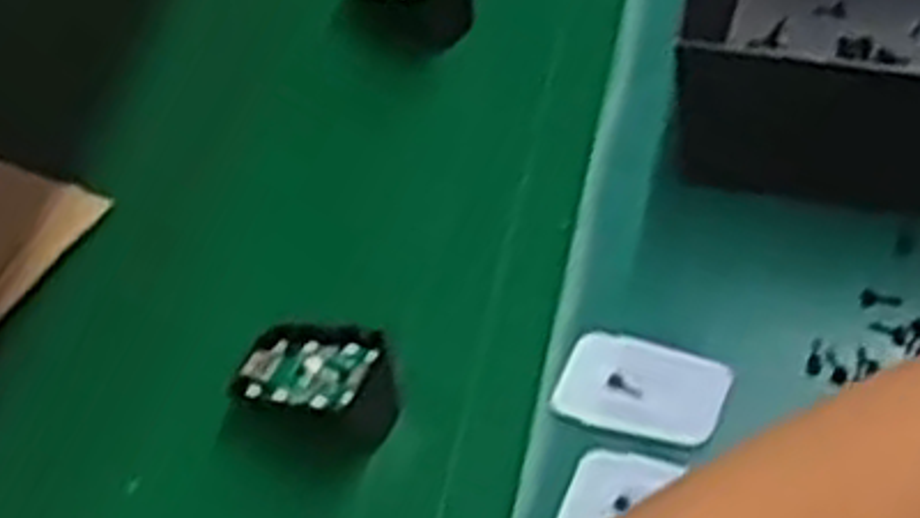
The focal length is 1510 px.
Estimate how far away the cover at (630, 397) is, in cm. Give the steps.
Edge pixels: (563, 367), (720, 416)
Physical size ≈ 6.8 cm
Apparent size = √((720 − 563)² + (416 − 367)²) = 164 px
Depth = focal length × physical size ÷ apparent size = 1510 × 6.8 ÷ 164 = 62.6 cm
